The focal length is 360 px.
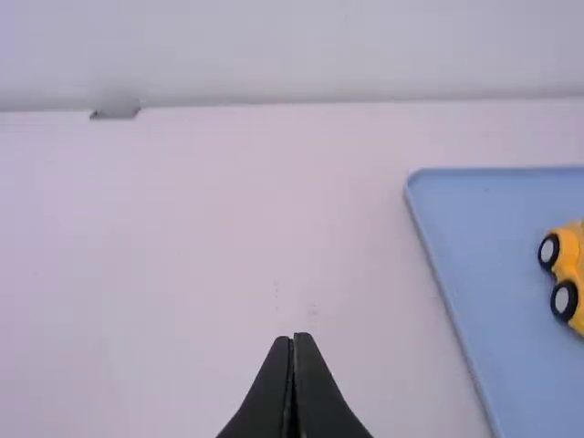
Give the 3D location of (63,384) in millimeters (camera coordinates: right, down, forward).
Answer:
(-150, 105, 231)

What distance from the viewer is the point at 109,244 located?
32.2 cm

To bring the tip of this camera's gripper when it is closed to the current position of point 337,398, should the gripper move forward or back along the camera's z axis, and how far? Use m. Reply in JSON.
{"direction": "back", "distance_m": 0.033}

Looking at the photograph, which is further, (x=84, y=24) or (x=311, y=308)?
(x=84, y=24)

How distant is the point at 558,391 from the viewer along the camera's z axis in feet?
0.716

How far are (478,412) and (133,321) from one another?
0.240 m

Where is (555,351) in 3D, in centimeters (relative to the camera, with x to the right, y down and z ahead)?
(17.7, 8.7, 23.9)

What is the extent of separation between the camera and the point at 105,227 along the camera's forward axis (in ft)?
1.104

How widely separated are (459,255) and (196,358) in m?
0.225

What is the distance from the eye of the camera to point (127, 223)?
341mm

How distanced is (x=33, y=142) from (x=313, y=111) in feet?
1.206

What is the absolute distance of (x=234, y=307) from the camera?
27.2 cm

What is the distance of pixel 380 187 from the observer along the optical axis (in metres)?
0.374

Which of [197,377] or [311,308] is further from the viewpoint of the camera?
[311,308]

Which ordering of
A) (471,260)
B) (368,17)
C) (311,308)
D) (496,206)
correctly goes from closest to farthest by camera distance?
(311,308)
(471,260)
(496,206)
(368,17)

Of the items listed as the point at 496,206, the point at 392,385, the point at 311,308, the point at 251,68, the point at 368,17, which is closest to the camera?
the point at 392,385

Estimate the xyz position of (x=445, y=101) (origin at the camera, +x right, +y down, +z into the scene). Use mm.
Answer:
(222, -176, 516)

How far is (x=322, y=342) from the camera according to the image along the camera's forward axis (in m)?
0.250

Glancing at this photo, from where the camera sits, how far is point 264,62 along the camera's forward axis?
0.500 m

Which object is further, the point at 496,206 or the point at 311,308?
the point at 496,206

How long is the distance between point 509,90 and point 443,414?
501mm

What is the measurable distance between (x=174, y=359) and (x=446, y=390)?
0.180m

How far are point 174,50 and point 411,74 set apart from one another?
0.334 meters

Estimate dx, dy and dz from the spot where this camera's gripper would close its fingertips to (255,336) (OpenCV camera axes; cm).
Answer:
(-2.8, 4.6, 16.0)

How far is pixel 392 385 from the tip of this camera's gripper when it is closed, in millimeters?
163

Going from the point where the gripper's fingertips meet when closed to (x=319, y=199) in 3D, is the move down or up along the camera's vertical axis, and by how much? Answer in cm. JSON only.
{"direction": "up", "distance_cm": 5.9}

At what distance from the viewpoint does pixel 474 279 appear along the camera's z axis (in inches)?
11.22
